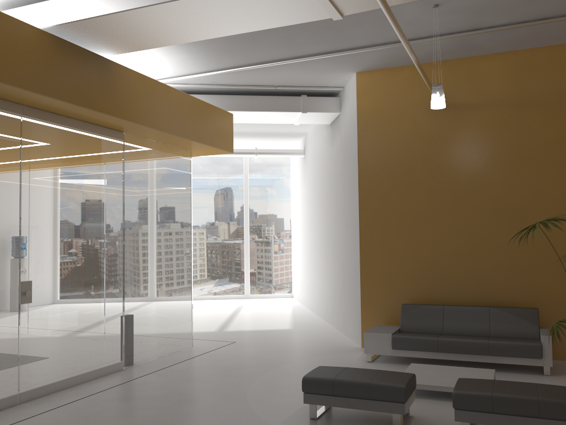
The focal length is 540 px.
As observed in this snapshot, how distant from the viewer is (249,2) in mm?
5241

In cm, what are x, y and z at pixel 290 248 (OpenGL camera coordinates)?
(22, -110, -1685)

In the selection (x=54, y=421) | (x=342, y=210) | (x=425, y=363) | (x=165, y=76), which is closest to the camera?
(x=54, y=421)

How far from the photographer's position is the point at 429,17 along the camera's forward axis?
6.83 metres

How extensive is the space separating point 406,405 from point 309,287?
28.9 ft

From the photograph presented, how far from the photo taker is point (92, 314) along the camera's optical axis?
22.8 ft

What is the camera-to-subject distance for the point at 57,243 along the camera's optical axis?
21.2 ft

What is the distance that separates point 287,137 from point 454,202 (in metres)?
6.89

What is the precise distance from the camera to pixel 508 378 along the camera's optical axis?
6.71 metres

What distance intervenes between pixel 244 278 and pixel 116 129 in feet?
32.0

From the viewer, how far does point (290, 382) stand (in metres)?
6.61

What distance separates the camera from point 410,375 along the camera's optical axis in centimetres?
524

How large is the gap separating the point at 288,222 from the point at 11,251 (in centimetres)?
1144

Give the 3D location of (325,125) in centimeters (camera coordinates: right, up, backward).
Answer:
(91, 185, -1158)

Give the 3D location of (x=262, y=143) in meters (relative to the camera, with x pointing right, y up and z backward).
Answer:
(-0.58, 1.95, -15.30)

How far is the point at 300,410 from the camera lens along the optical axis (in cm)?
553

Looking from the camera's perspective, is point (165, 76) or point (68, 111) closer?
point (68, 111)

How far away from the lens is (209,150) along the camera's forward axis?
30.3ft

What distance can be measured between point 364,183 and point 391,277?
62.1 inches

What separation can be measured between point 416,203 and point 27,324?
18.7 feet

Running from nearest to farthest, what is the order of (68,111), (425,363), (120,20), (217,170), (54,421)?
(54,421) < (120,20) < (68,111) < (425,363) < (217,170)

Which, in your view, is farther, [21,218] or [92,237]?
[92,237]

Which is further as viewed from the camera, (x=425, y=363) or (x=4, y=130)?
(x=425, y=363)
